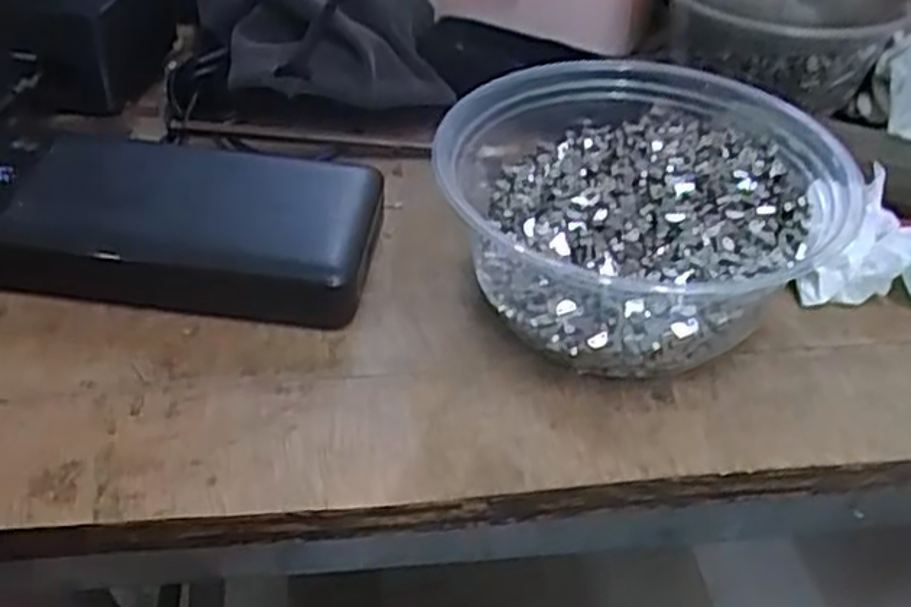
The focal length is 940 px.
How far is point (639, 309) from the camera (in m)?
0.306
